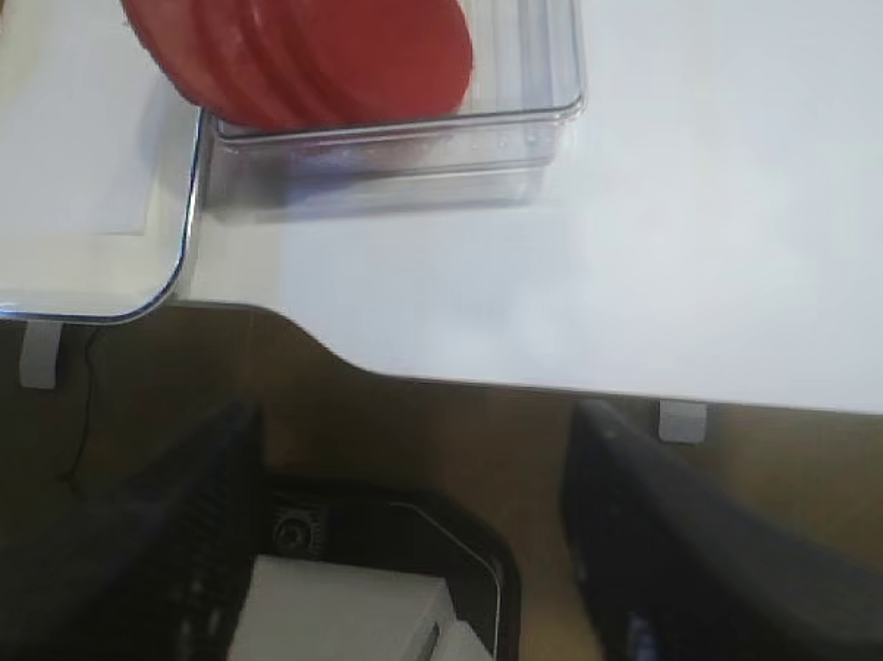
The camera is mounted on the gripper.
> How should the jaws travel relative to themselves to get to the red tomato slice @ (386, 43)? (Unit: cm) Answer in a sentence.
That's 1.0 centimeters left, 6.1 centimeters up and 17.8 centimeters forward.
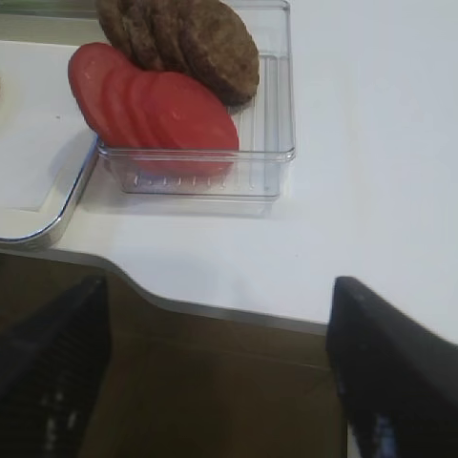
> How should the jaws travel relative to themselves to get to the red tomato slice @ (92, 62)? (Unit: cm) Answer in a sentence.
That's 8.4 centimeters left, 4.8 centimeters up and 22.4 centimeters forward.
